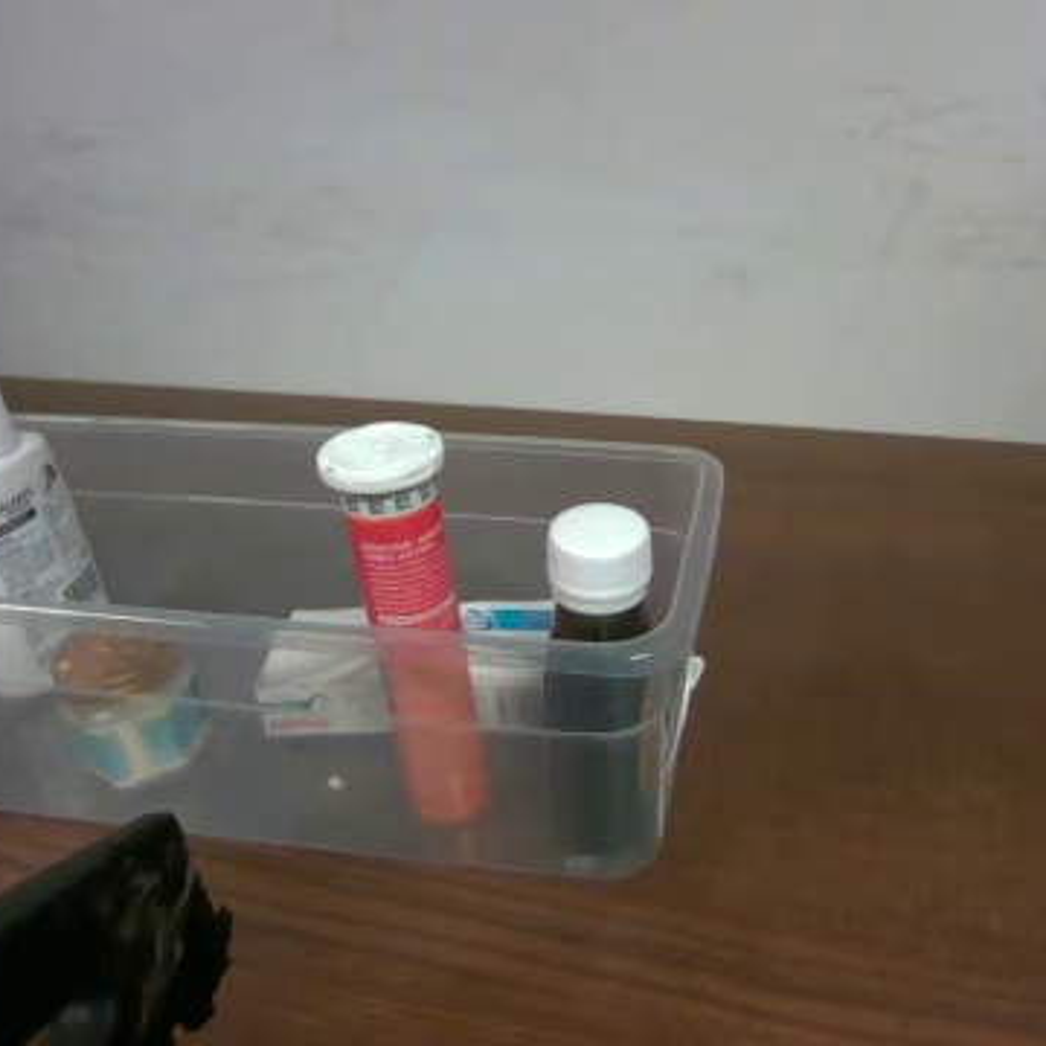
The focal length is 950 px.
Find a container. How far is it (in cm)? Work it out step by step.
Location: (210, 518)
Opposite edges: (199, 831), (230, 425)
Span in pixels = √((230 − 199)² + (831 − 425)²) = 407 px
Physical span ≈ 15.8 cm
Depth = focal length × physical span ÷ span in pixels = 950 × 15.8 ÷ 407 = 36.9 cm
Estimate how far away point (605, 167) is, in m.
0.580
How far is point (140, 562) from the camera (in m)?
0.417
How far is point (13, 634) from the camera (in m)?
0.279
